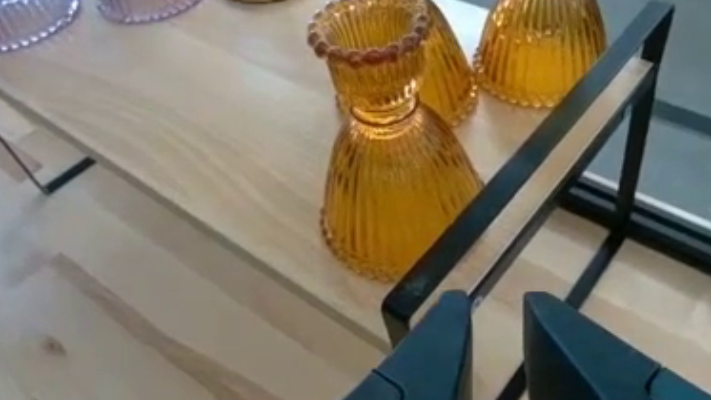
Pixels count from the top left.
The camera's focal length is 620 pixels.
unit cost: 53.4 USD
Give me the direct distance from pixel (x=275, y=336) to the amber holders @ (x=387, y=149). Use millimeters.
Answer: 221
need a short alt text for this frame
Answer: Gripper near ribbed glassware on a wooden shelf
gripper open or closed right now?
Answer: The gripper is open, with a gap between its two fingers.
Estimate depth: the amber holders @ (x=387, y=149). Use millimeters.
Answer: 219
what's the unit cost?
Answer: 53.4 USD
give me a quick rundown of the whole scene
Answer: Ribbed glass pieces with beaded rims sit on a light wooden shelf, amber ones near the right and pale purple ones at the upper left. The shelf has a black metal frame and stands over a wood-look surface. Two dark gripper fingers reach in from the bottom edge.
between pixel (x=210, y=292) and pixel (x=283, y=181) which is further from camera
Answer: pixel (x=210, y=292)
